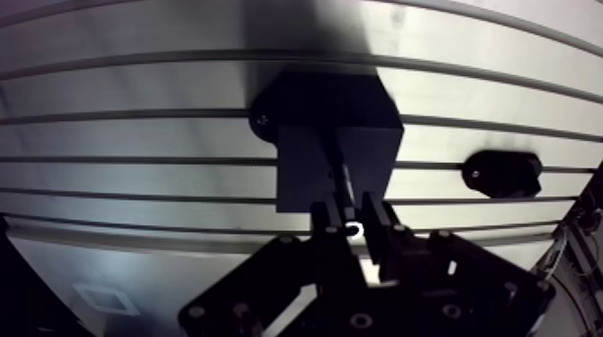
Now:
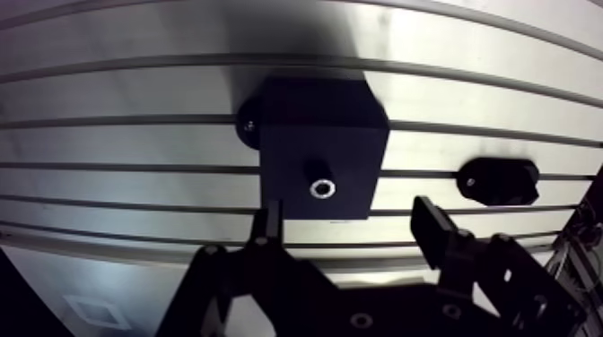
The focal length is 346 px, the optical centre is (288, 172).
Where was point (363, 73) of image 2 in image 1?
[376, 68]
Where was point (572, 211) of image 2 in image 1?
[572, 202]
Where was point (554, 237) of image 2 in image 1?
[555, 226]
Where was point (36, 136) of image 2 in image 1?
[43, 131]
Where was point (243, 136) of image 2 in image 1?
[256, 129]
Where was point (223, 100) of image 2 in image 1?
[236, 95]
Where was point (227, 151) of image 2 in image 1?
[239, 144]
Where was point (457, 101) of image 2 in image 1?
[465, 97]
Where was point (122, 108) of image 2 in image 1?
[132, 103]
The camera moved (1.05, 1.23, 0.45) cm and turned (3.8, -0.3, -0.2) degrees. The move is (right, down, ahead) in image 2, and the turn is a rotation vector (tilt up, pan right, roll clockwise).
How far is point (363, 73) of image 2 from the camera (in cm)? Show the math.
Match in image 1: (376, 68)
Lens distortion: small
Corrected for the turn = (376, 68) rotated by (-3.8, 0.3, 0.2) degrees = (377, 93)
Shift in y = 93 − 73 = 20 px
Pixels from centre = 93 − 172 = -79 px
Depth = (focal length × move down − pixels from centre × move ahead) / shift = (346 × 1.23 − (-79) × 0.45) / 20 = (425.58 − (-35.55)) / 20 = 461.13 / 20 = 23.1 cm
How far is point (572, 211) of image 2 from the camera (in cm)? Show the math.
Match in image 1: (572, 202)
Lens distortion: too large to triangulate
Depth ≈ 34.5 cm
